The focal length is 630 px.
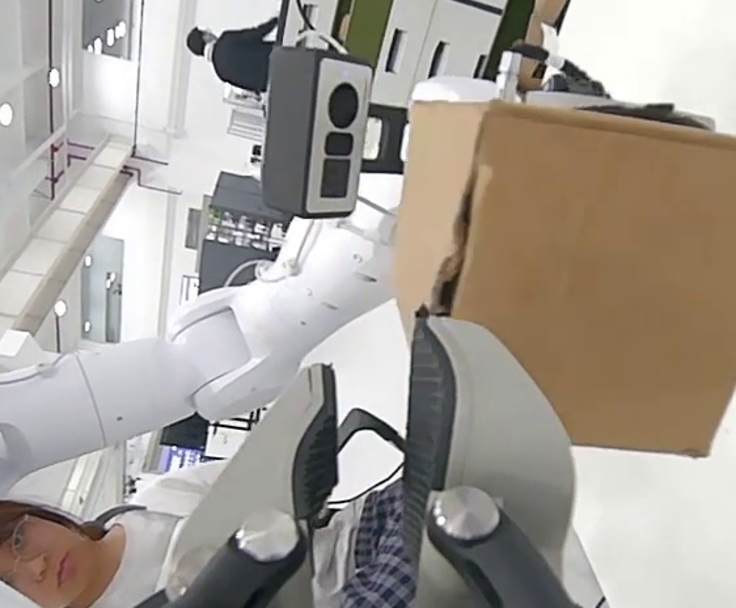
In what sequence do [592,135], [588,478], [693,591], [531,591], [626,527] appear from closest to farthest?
[531,591] < [592,135] < [693,591] < [626,527] < [588,478]

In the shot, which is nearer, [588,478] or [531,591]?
[531,591]

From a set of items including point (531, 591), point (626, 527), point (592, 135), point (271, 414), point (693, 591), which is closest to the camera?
point (531, 591)

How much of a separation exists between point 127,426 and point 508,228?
46.7 cm

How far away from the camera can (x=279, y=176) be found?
273 millimetres

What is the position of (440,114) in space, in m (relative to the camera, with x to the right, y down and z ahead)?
(0.020, -0.054, 0.182)

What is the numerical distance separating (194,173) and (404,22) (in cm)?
546.3

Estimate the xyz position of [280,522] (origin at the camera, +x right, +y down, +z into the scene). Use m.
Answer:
(-0.012, 0.030, 0.084)

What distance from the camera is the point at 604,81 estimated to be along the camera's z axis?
1.677 feet

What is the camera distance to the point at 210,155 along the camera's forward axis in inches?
265.53

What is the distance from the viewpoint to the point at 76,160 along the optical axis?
663.9 centimetres

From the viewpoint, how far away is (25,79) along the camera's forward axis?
233.55 inches

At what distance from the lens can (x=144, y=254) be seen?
21.205 feet

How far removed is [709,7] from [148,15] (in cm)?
699.2

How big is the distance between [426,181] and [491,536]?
13.0 centimetres

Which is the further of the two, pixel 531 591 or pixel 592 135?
pixel 592 135

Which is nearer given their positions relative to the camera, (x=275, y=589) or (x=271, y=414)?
(x=275, y=589)

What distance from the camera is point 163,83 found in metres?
6.665

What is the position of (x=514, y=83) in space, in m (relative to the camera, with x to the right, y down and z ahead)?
(0.071, -0.110, 0.315)

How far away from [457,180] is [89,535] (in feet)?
2.764

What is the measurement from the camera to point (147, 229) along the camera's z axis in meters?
6.479

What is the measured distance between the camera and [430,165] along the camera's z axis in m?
0.189

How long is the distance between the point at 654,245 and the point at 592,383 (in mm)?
42
